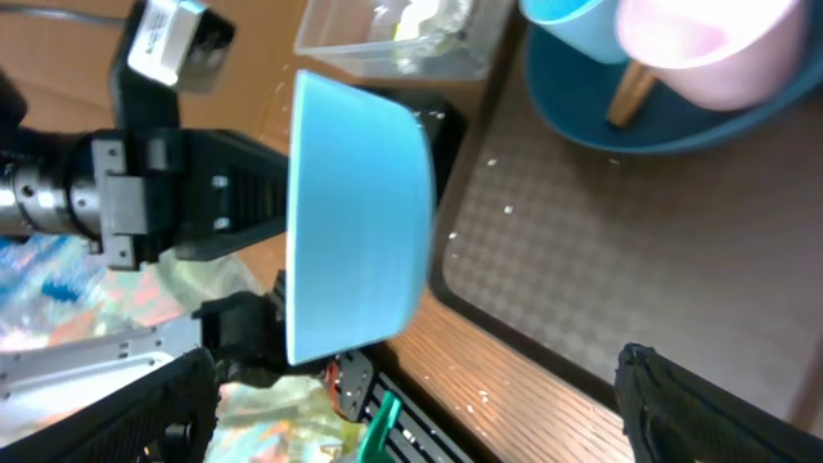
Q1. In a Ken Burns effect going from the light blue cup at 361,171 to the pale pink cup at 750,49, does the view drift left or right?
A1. right

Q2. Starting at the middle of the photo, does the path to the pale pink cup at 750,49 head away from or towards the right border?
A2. towards

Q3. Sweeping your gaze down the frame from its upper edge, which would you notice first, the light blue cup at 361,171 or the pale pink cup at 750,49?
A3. the pale pink cup

